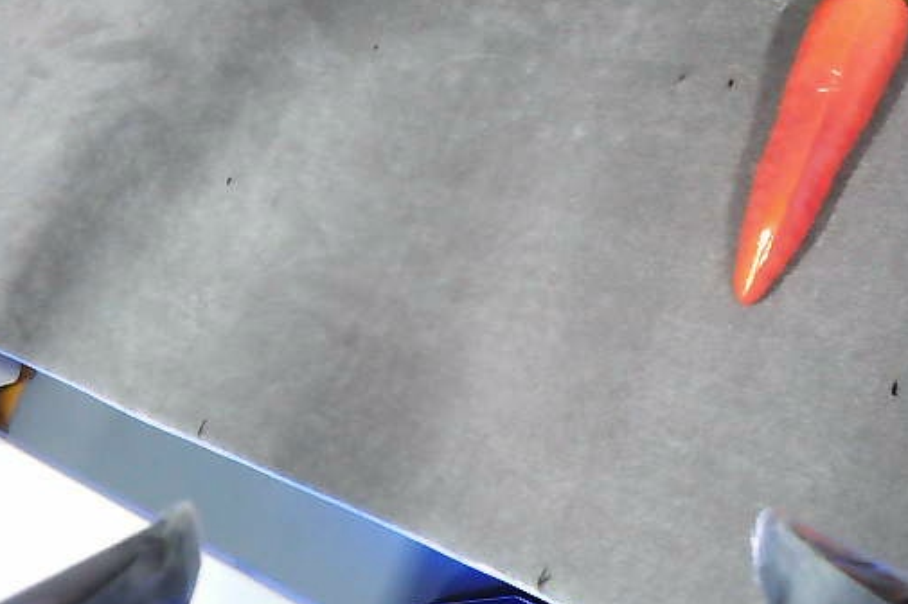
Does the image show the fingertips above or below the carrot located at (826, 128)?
Below.
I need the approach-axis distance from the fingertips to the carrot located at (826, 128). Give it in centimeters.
22.9 centimeters.
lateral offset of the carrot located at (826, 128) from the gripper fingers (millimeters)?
Right: 140 millimeters.
